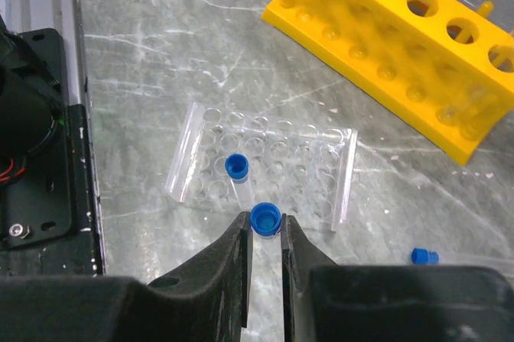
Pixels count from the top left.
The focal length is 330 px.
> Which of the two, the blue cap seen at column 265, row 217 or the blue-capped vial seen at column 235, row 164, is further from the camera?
blue-capped vial
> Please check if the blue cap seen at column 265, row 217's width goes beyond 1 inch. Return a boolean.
False
